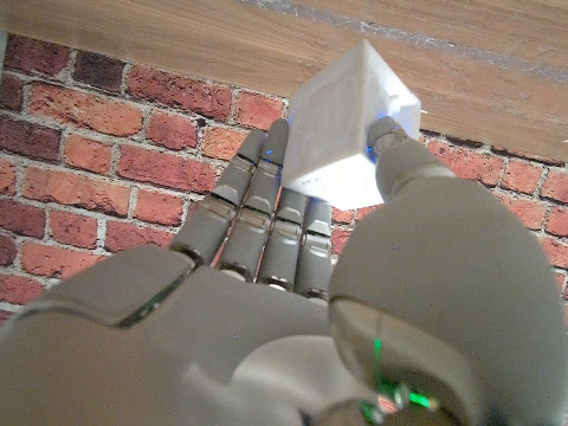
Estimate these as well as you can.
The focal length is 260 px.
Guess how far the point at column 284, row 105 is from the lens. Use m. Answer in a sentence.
From the viewpoint of this photo, the point at column 284, row 105 is 0.512m away.
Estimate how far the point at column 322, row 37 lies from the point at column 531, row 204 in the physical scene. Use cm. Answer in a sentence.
The real-world distance between the point at column 531, row 204 and the point at column 322, row 37 is approximately 59.1cm.
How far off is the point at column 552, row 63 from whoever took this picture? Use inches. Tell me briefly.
The depth of the point at column 552, row 63 is 9.5in.
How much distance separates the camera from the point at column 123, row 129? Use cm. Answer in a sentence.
The camera sees the point at column 123, row 129 at a depth of 51.2cm.
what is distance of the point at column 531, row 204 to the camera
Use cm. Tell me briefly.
The depth of the point at column 531, row 204 is 55.1cm.
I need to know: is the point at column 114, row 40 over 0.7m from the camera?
No.
